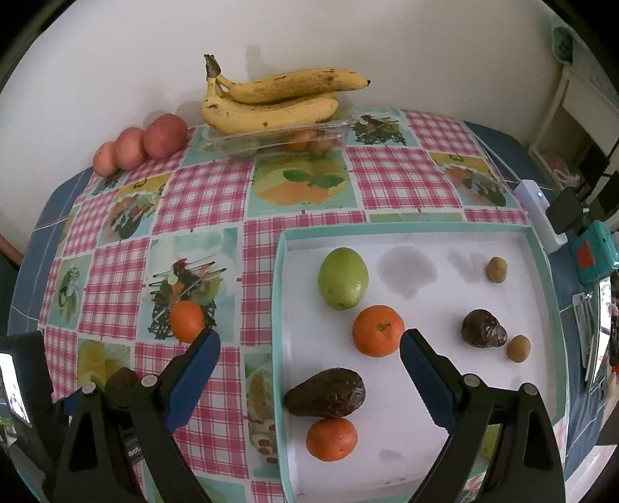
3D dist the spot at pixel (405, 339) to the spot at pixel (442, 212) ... 18.3 cm
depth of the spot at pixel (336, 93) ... 24.5 cm
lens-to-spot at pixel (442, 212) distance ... 22.4 cm
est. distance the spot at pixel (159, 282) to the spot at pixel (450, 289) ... 29.0 cm
